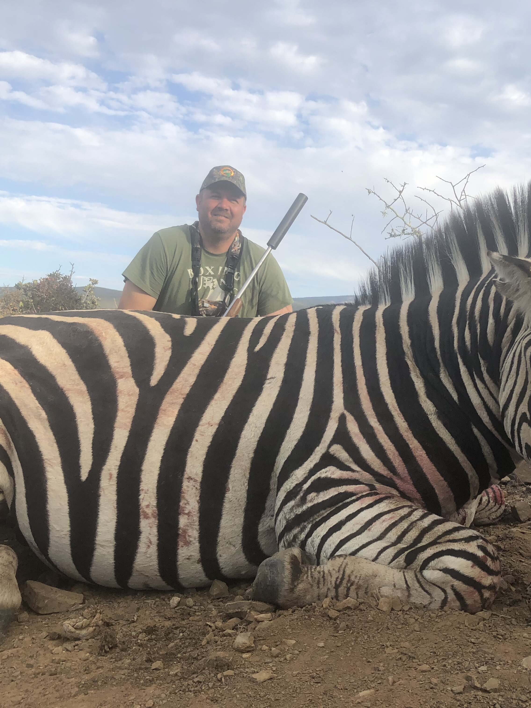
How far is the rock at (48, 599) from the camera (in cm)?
310.7
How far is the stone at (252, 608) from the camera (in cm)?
273.0
